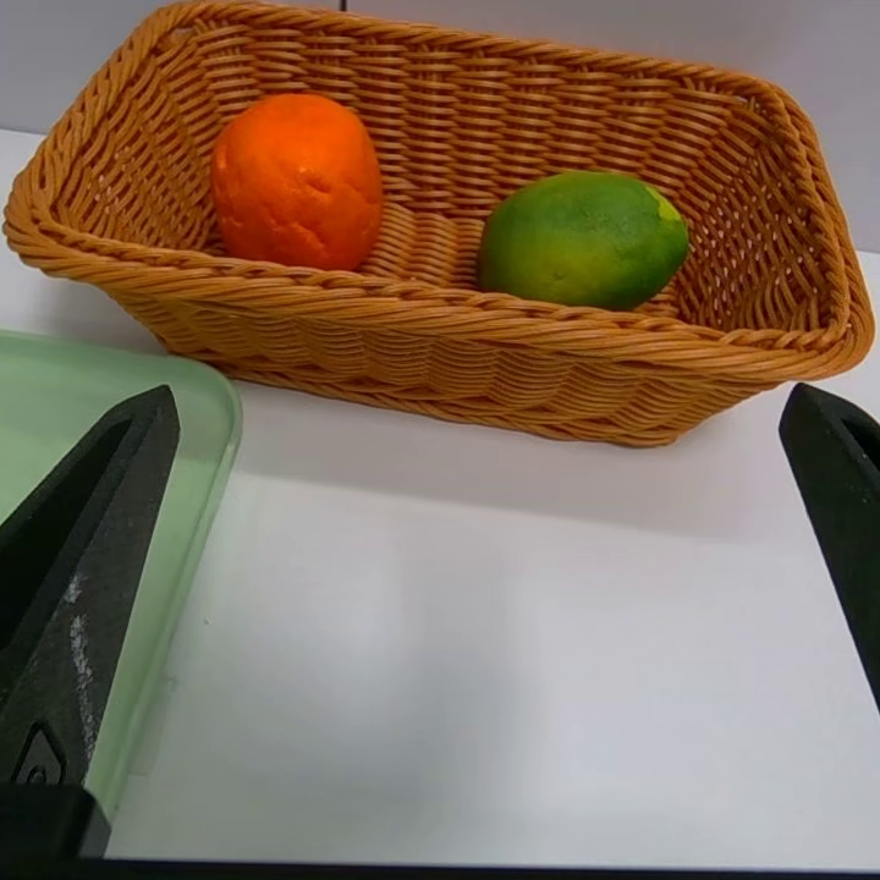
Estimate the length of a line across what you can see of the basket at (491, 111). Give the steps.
Physical size ≈ 29.4 cm
Opposite edges: (29, 164), (863, 285)
Size in pixels = √((863 - 29)² + (285 - 164)²) = 843 px
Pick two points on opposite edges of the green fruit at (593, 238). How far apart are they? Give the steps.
Physical size ≈ 8.2 cm
Opposite edges: (485, 228), (687, 248)
Size in pixels = √((687 - 485)² + (248 - 228)²) = 203 px
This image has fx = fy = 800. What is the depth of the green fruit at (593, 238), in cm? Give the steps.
Distance from the camera = focal length · physical size / size in pixels = 800 · 8.2 / 203 = 32.3 cm
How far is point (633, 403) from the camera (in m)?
0.30
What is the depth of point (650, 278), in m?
0.32
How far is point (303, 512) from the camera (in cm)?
31.0
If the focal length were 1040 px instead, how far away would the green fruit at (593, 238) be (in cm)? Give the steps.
Distance from the camera = focal length · physical size / size in pixels = 1040 · 8.2 / 203 = 42.0 cm
